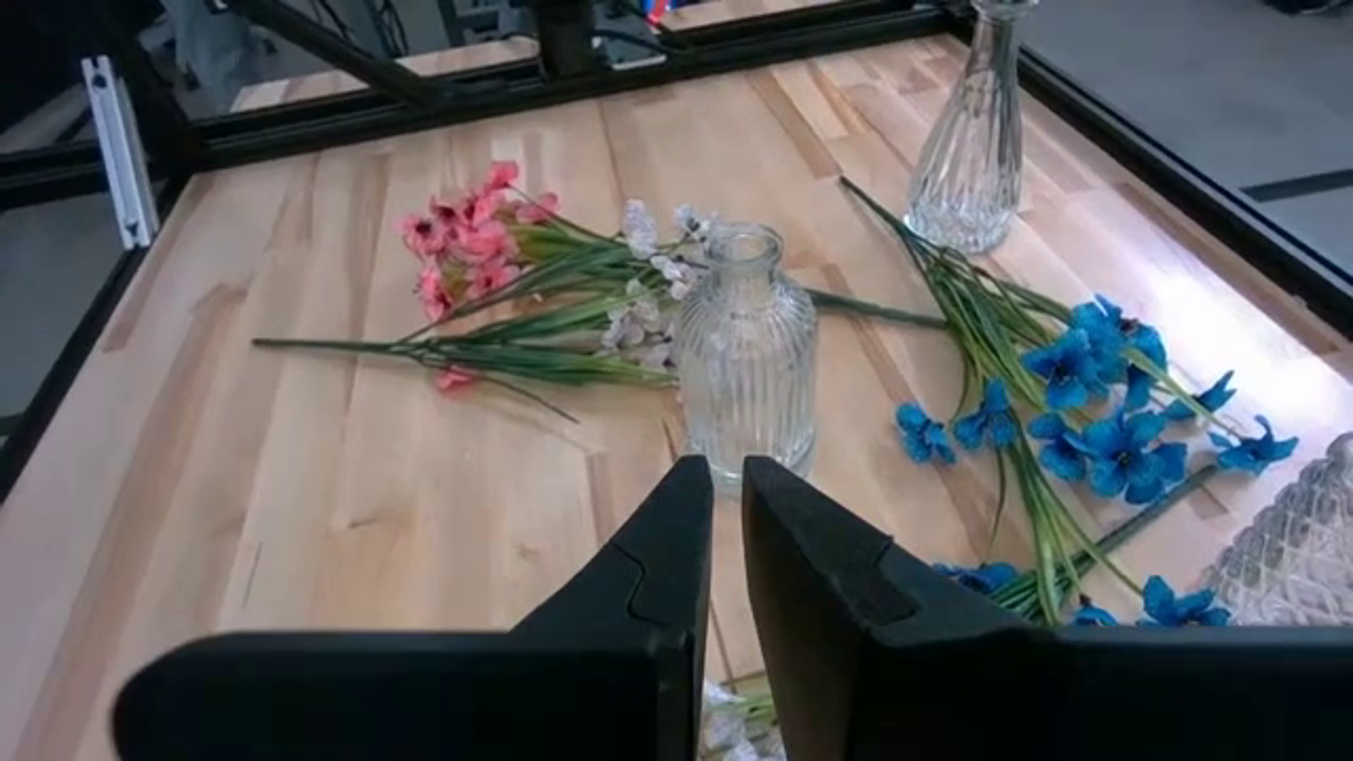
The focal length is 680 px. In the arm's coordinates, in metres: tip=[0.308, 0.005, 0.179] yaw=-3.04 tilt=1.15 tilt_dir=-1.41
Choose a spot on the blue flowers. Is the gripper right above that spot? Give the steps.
Blue flowers: at (1089, 383)
Spot straight below the gripper: below the image
Offset right in the image ≈ 0.149 m
Offset up in the image ≈ 0.132 m
Image right, in the arm's axes = (cos(yaw), sin(yaw)) = (cos(-3.04), sin(-3.04)) = (-0.995, -0.101)
Image up, in the arm's axes = (-sin(yaw), cos(yaw)) = (0.101, -0.995)
Move = offset right · image right + offset up · image up = 0.149 · (-0.995, -0.101) + 0.132 · (0.101, -0.995) = (-0.135, -0.146) m
New position = tip + move = (0.308, 0.005) + (-0.135, -0.146) = (0.173, -0.141) m
Distance to move = √((-0.135)² + (-0.146)²) = 0.199 m
Lined up (within 0.02 m)? 0.199 ≥ 0.02, so no
